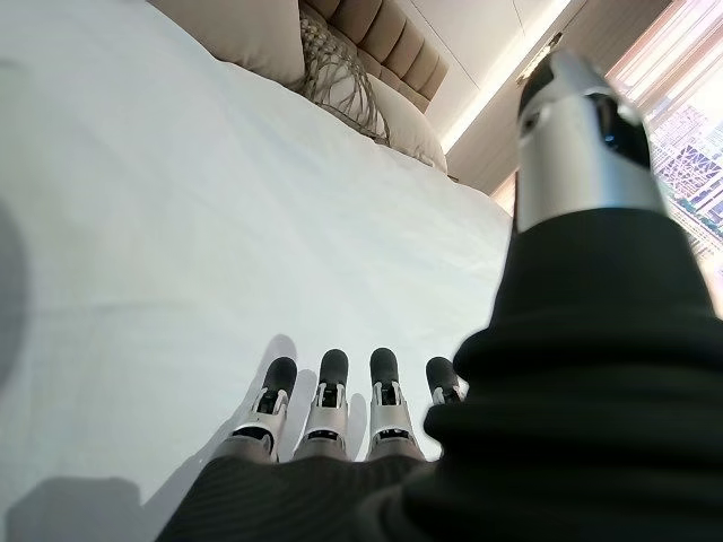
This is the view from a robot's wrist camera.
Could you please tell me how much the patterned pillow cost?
I'm sorry, but the photo can't tell me what the pillow cost.
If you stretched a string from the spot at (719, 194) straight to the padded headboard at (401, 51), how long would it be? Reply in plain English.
About 2.00 m apart.
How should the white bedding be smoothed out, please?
Gently, with flat, open fingers.
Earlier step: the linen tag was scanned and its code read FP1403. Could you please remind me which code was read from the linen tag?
The code was FP1403.
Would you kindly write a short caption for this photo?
A robot hand reaching over a bed.
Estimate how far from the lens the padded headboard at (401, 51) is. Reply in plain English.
It's roughly 1.52 m from the lens.
